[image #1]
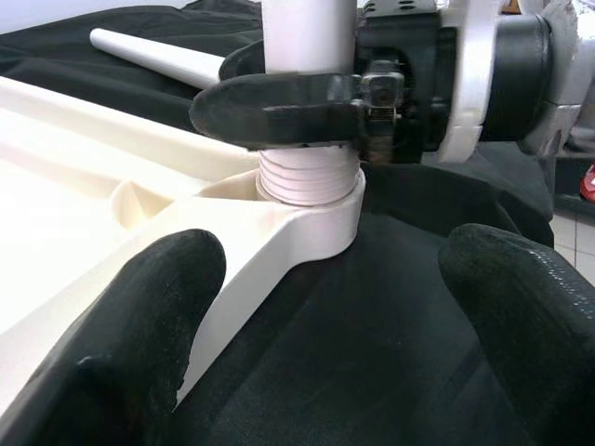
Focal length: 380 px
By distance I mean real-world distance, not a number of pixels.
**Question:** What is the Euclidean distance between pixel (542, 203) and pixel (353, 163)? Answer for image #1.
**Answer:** About 14.1 cm.

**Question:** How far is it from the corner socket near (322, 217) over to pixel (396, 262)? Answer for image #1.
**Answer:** About 4.6 cm.

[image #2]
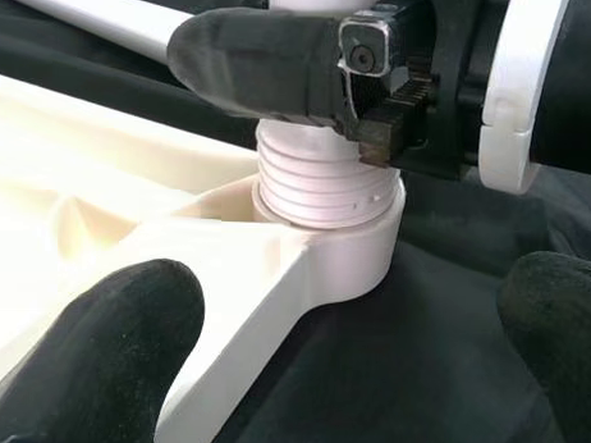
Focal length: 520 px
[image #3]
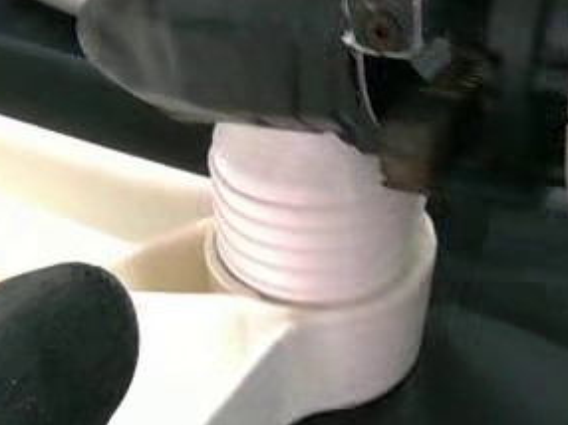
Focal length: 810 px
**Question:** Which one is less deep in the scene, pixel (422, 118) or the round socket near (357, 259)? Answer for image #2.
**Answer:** Pixel (422, 118).

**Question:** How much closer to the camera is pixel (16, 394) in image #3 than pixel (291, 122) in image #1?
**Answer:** 5.4 cm.

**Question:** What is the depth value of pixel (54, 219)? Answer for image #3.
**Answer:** About 22.4 cm.

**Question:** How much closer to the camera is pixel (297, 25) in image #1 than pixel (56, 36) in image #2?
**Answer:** 22.1 cm.

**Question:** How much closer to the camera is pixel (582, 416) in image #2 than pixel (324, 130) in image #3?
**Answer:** 6.0 cm.

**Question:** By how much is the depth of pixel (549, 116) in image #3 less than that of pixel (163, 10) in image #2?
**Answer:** 21.1 cm.

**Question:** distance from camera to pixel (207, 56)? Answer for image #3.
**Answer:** About 13.4 cm.

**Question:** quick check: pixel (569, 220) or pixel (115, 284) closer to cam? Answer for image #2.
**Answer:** Pixel (115, 284).

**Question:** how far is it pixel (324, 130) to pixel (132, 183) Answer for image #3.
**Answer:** About 9.6 cm.

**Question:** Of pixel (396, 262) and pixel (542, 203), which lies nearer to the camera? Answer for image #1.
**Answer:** Pixel (396, 262).

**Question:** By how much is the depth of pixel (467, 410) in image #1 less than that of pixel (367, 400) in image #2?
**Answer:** 2.8 cm.

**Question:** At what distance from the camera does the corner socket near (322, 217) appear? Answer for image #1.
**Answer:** About 17.3 cm.

